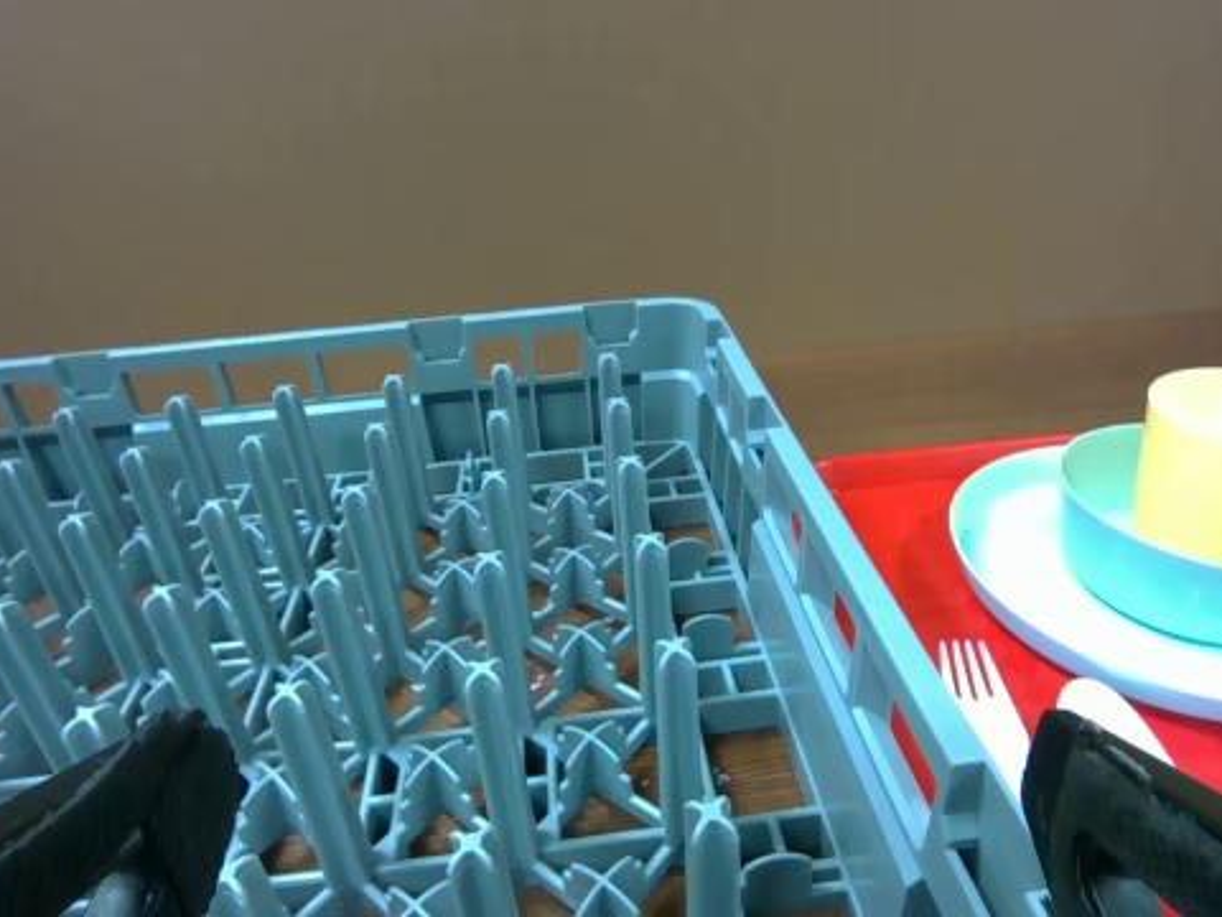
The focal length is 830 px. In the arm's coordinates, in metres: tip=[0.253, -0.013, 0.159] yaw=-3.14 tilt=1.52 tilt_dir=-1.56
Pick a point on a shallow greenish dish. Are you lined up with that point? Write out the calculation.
Shallow greenish dish: at (1126, 551)
Spot straight below the gripper: below the picture
Error right in the picture ~ 0.191 m
Error up in the picture ~ 0.204 m
Picture right, in the arm's axes = (cos(yaw), sin(yaw)) = (cos(-3.14), sin(-3.14)) = (-1.000, -0.002)
Picture up, in the arm's axes = (-sin(yaw), cos(yaw)) = (0.002, -1.000)
Move = error right * picture right + error up * picture up = 0.191 * (-1.000, -0.002) + 0.204 * (0.002, -1.000) = (-0.191, -0.204) m
Target = tip + move = (0.253, -0.013) + (-0.191, -0.204) = (0.062, -0.217) m
Length of the move = sqrt((-0.191)**2 + (-0.204)**2) = 0.279 m
Lined up (within 0.02 m)? 0.279 >= 0.02, so no
